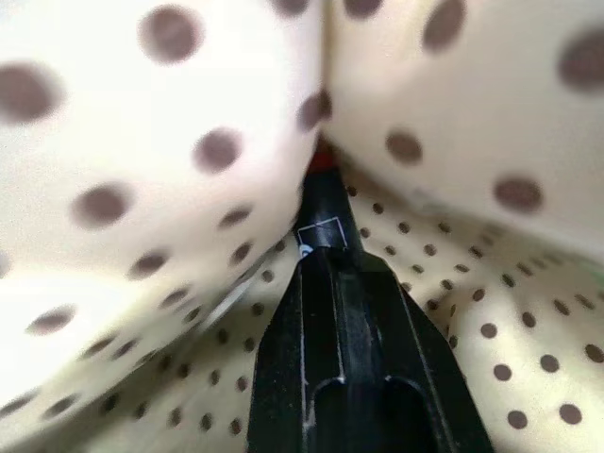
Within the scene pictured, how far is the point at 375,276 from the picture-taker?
75mm

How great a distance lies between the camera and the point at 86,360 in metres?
0.069

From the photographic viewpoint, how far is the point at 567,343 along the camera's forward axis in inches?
3.44

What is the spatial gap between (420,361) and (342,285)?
0.019 m

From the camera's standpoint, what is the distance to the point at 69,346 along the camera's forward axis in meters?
0.064

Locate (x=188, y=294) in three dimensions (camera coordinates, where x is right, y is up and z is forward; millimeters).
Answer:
(-22, -14, 75)

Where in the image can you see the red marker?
(321, 202)

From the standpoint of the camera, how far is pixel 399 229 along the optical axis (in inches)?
4.14

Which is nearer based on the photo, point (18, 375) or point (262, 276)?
point (18, 375)

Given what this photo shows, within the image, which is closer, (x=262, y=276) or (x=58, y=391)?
(x=58, y=391)

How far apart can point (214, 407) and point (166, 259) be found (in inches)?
2.17

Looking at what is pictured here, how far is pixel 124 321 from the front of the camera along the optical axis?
0.219ft

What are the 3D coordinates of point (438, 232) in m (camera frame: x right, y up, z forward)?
(0.038, -0.002, 0.101)

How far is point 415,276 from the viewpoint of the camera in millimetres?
106

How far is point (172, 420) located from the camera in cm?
9.7

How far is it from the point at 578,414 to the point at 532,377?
11 millimetres
